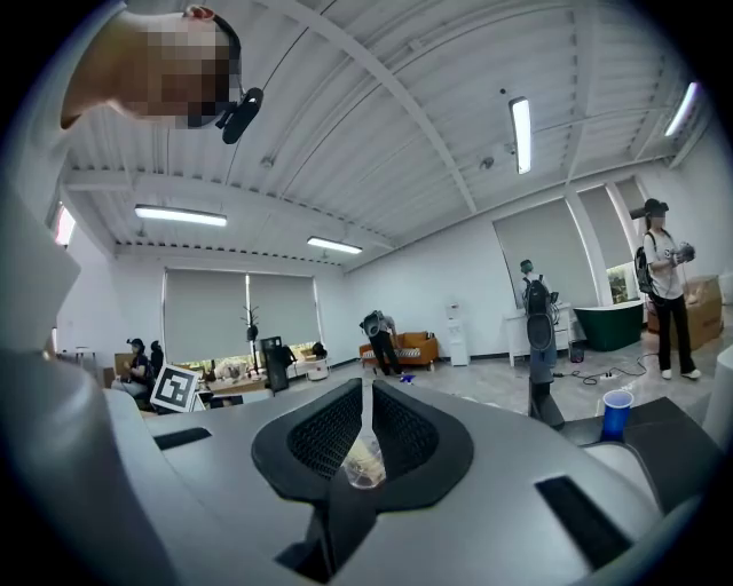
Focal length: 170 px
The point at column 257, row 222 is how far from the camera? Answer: Approximately 237.2 centimeters.
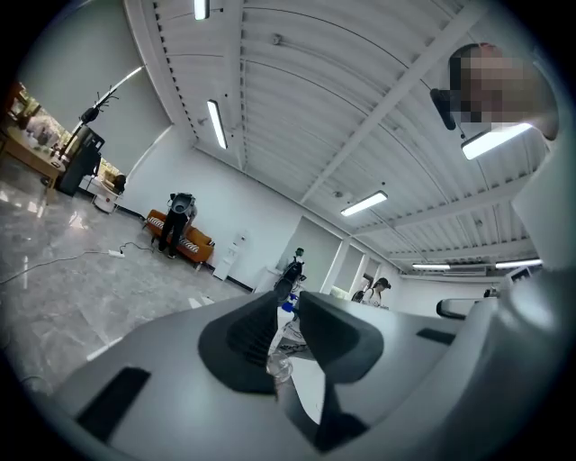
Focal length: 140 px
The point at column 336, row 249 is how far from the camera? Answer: Approximately 394.8 centimeters.
